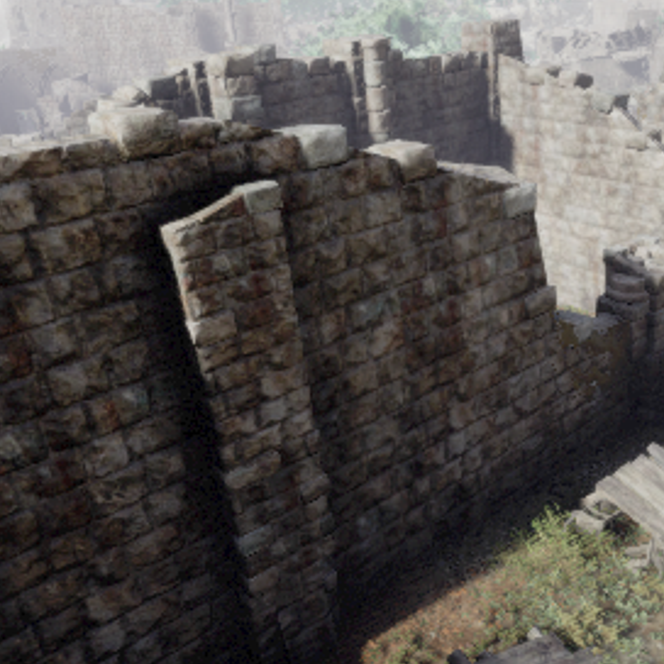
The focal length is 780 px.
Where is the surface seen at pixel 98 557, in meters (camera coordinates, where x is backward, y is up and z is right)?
(-9.81, -2.61, -2.56)

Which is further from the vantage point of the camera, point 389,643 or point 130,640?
point 389,643

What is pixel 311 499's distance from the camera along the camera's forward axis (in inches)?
425

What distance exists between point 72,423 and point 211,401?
1426mm

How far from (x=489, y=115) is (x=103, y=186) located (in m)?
17.4

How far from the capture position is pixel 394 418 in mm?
11901

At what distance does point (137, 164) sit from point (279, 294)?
2084 mm

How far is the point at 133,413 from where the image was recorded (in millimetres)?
9545

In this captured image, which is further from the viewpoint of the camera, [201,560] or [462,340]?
[462,340]

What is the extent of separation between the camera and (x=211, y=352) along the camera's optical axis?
9420 millimetres

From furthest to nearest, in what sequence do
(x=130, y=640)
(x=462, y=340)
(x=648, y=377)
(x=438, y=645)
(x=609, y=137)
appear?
1. (x=609, y=137)
2. (x=648, y=377)
3. (x=462, y=340)
4. (x=438, y=645)
5. (x=130, y=640)

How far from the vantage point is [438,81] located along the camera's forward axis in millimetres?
22495

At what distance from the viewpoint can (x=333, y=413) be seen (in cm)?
1120

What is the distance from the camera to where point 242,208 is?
30.1 ft

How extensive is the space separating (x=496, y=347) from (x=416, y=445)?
2.14 metres

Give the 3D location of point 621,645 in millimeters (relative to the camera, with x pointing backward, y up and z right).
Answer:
(-10287, -4404, 4032)

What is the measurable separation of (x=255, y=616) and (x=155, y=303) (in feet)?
14.8

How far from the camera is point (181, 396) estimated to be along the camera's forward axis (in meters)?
9.82

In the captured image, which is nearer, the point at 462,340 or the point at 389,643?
the point at 389,643

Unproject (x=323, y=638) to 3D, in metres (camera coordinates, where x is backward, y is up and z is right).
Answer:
(-11.51, -4.42, -0.05)

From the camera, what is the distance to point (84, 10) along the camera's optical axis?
82086 millimetres

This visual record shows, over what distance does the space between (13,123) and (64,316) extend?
273 feet

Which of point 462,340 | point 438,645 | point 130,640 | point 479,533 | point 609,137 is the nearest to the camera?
point 130,640
